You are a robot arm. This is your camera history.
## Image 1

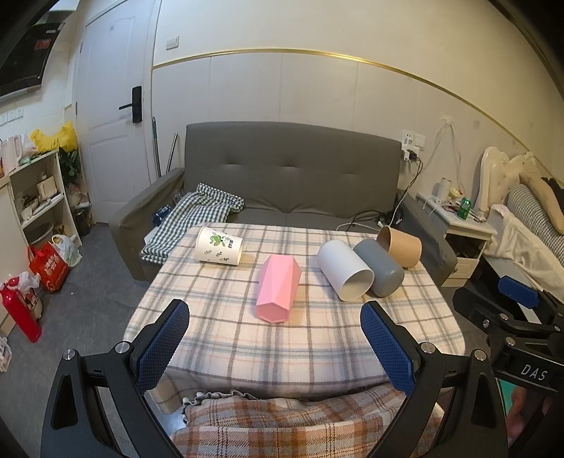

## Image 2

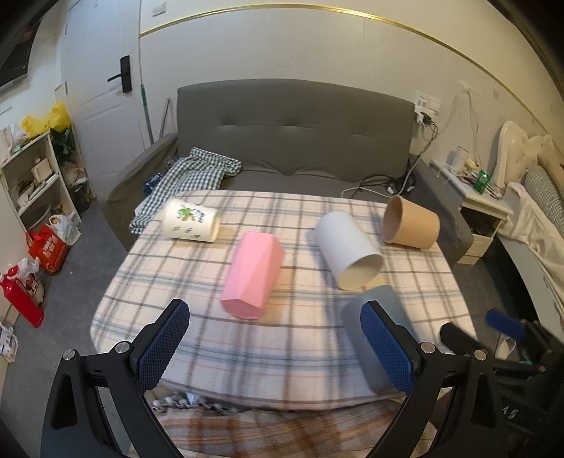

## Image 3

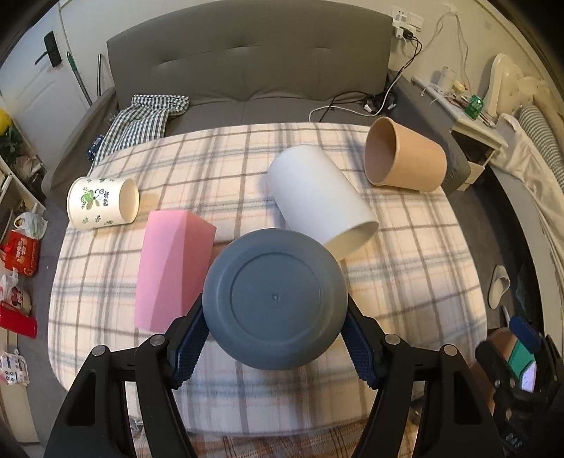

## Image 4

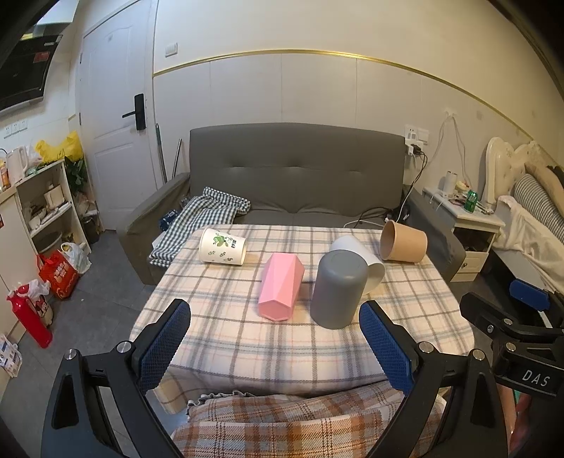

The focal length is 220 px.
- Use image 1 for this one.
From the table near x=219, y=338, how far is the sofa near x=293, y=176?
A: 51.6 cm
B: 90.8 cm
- B: 90.8 cm
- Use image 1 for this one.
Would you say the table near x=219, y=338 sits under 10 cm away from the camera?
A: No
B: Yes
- A: No
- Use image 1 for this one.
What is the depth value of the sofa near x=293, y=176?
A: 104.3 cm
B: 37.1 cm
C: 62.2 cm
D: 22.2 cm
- A: 104.3 cm
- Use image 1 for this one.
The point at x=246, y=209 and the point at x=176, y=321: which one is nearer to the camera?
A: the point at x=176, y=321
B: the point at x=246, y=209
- A: the point at x=176, y=321
